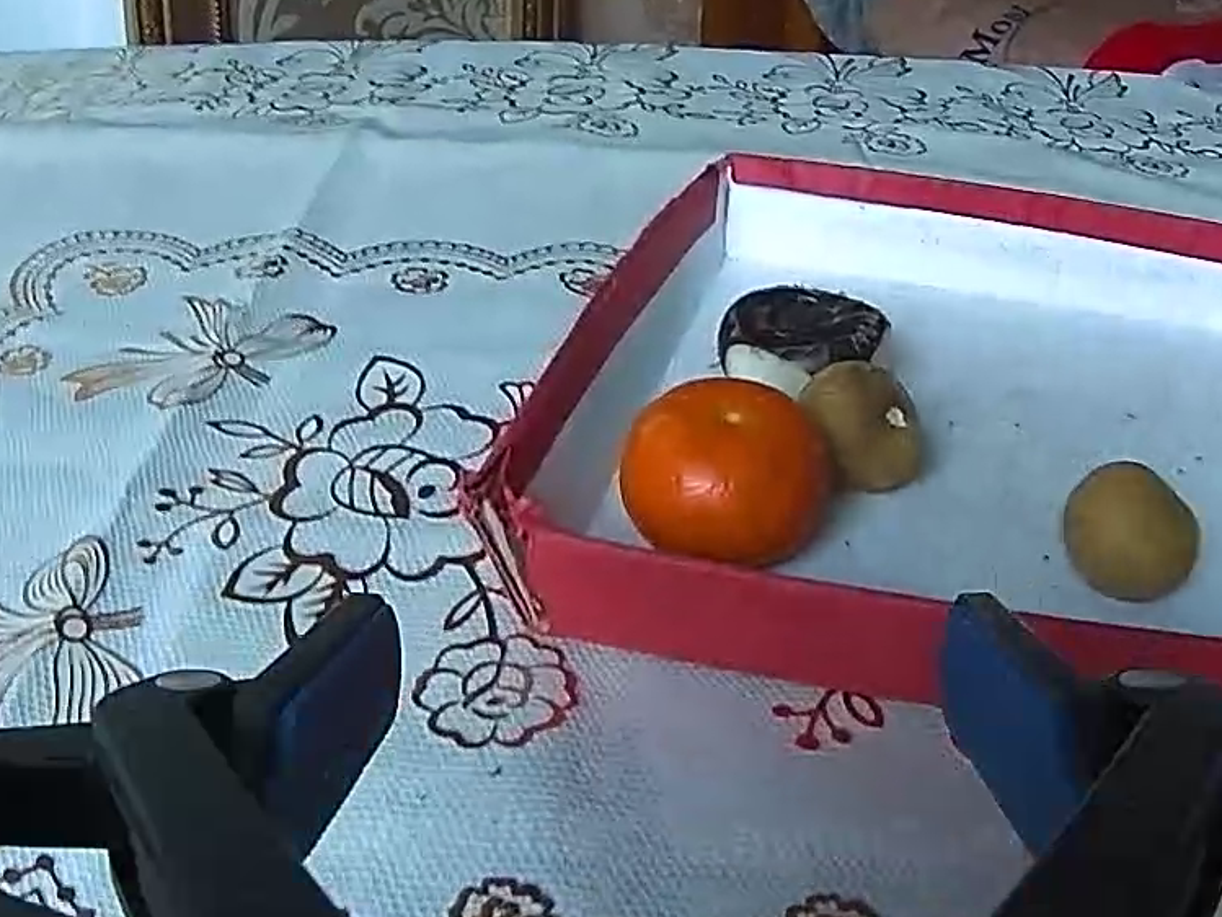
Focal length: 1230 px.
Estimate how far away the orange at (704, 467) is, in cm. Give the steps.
Physical size ≈ 4.4 cm
Endpoints: (618, 452), (830, 491)
Size in the image = √((830 − 618)² + (491 − 452)²) = 216 px
Depth = focal length × physical size / size in the image = 1230 × 4.4 / 216 = 25.1 cm
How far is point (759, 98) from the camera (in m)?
0.56
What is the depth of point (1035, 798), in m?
0.10
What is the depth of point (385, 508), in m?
0.27
